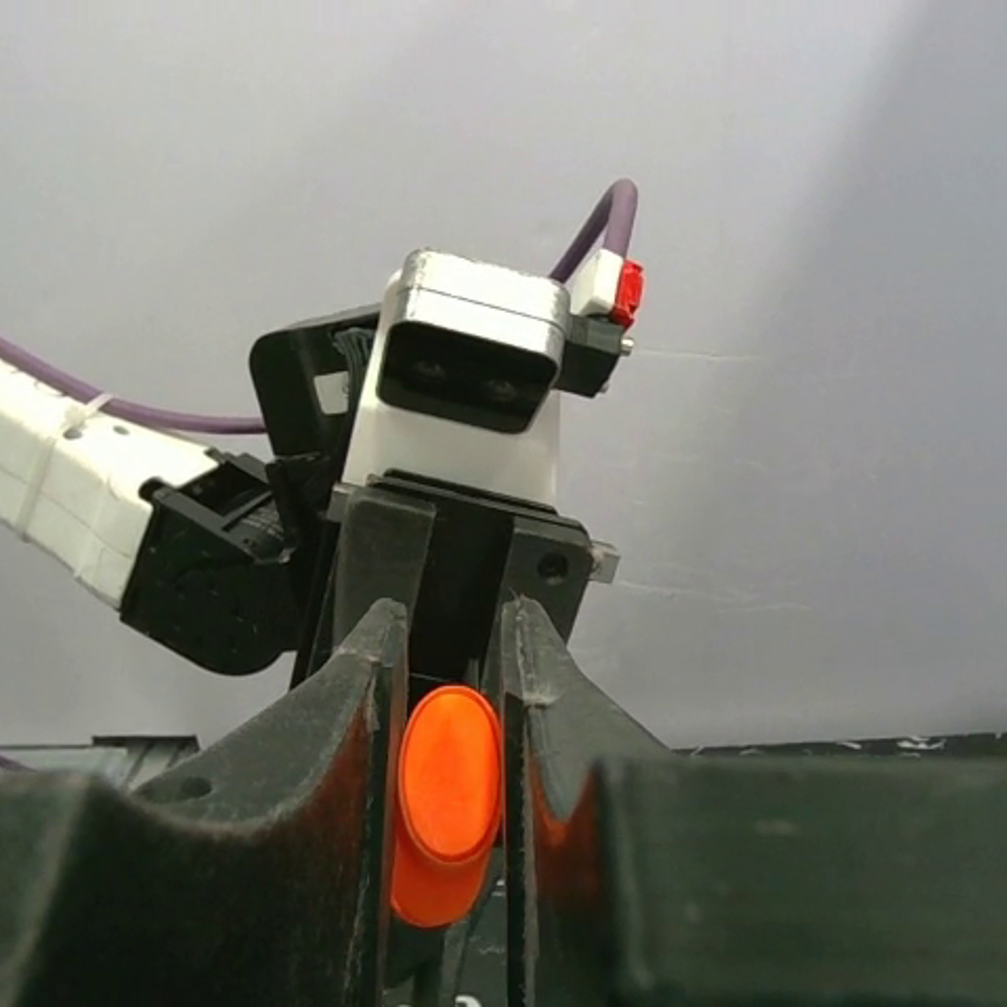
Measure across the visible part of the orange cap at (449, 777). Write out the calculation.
Actual size: about 3.1 cm
Edges: (441, 923), (455, 686)
Apparent size = sqrt((455 - 441)^2 + (923 - 686)^2) = 237 px
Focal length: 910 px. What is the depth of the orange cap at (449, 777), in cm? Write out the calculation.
Depth = focal length * actual size / apparent size = 910 * 3.1 / 237 = 11.9 cm
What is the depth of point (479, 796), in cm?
12.0
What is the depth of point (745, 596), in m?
0.750
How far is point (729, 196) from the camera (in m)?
0.649
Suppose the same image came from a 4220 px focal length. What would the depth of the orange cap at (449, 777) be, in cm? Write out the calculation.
Depth = focal length * actual size / apparent size = 4220 * 3.1 / 237 = 55.2 cm
